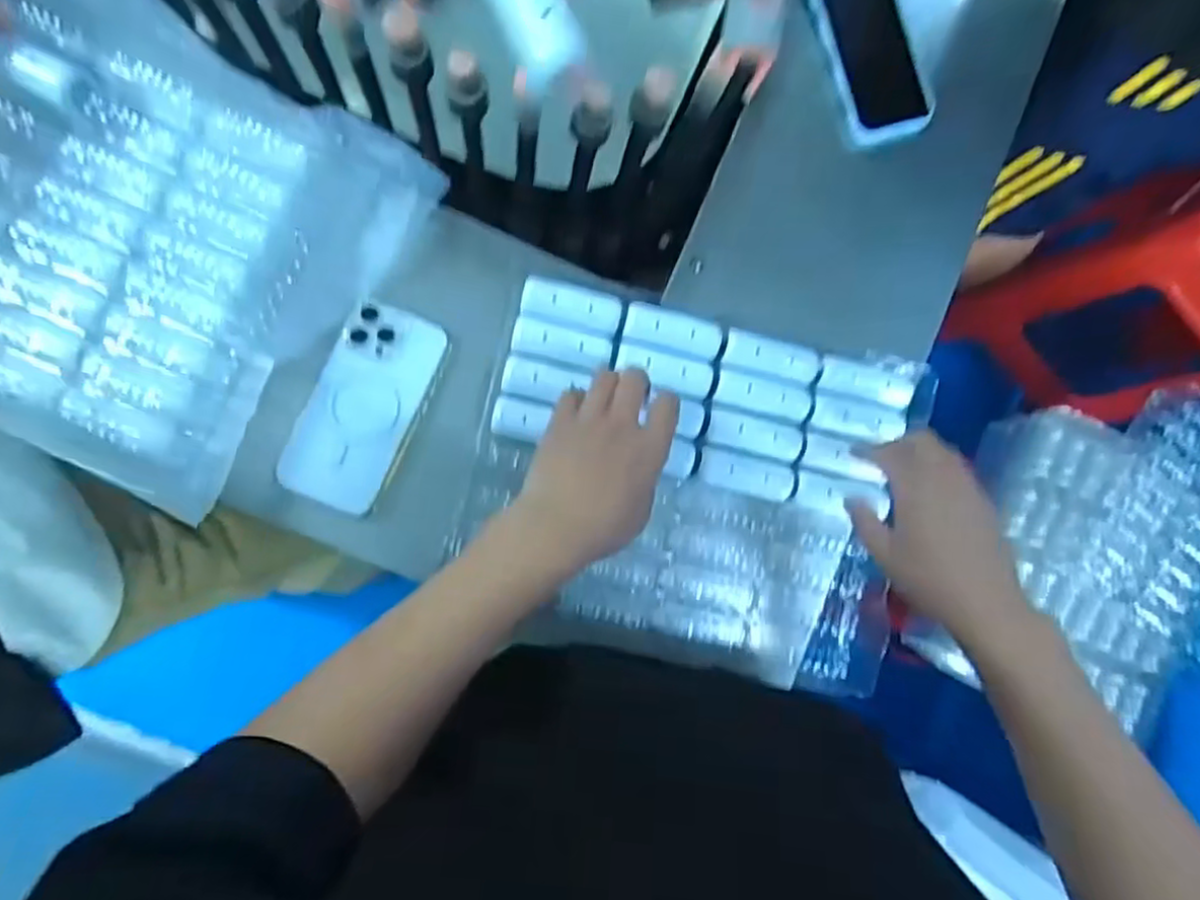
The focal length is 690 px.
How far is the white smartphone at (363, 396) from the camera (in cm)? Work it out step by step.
Edges: (408, 312), (317, 503)
Real span parallel to the image plane: about 16.6 cm
Span in pixels = sqrt((408 - 317)^2 + (503 - 312)^2) = 212 px
Distance from the camera = focal length * real span / span in pixels = 690 * 16.6 / 212 = 54.0 cm
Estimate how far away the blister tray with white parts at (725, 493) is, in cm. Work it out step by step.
Edges: (489, 422), (885, 515)
Real span parallel to the image plane: about 32.7 cm
Span in pixels = sqrt((885 - 489)^2 + (515 - 422)^2) = 407 px
Distance from the camera = focal length * real span / span in pixels = 690 * 32.7 / 407 = 55.4 cm
